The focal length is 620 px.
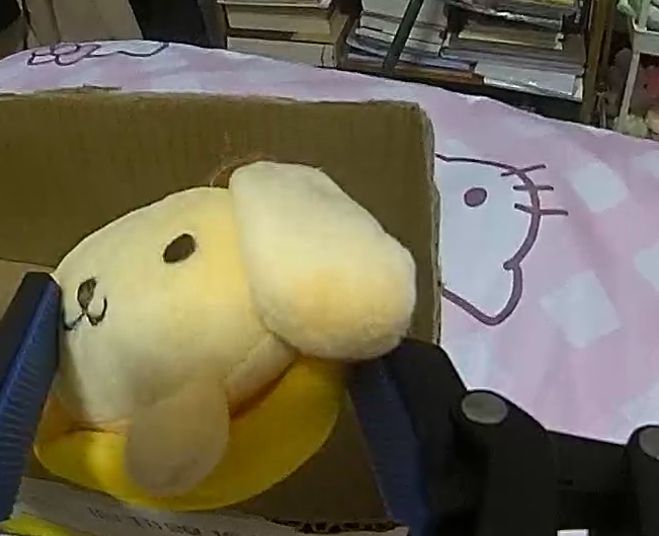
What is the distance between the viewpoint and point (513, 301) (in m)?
0.295

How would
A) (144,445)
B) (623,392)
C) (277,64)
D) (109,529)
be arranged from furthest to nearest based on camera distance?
(277,64) > (623,392) > (109,529) > (144,445)

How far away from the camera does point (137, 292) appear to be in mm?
99

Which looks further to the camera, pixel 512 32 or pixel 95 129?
pixel 512 32

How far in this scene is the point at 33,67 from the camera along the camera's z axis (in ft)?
1.615

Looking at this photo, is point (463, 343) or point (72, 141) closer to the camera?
point (72, 141)

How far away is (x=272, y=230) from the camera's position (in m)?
0.100

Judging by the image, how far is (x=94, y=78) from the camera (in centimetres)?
45.9

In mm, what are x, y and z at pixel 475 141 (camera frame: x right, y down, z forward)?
(94, -76, 383)

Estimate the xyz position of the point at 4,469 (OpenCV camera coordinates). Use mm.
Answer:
(-41, 29, 73)

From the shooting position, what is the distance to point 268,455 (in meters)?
0.101

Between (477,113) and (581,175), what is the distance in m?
0.091

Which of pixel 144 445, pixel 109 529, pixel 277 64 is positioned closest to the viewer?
pixel 144 445

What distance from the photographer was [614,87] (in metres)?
0.945

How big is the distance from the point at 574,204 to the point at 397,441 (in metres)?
0.286

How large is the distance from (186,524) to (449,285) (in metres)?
0.200

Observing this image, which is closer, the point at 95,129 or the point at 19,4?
the point at 95,129

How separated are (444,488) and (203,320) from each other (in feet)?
0.147

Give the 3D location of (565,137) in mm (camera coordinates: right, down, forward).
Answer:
(156, -76, 381)

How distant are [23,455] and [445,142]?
1.127 feet

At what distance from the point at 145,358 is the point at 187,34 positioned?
1.162 metres

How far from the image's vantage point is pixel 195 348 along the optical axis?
9.5 cm

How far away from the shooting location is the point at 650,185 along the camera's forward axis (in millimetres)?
351
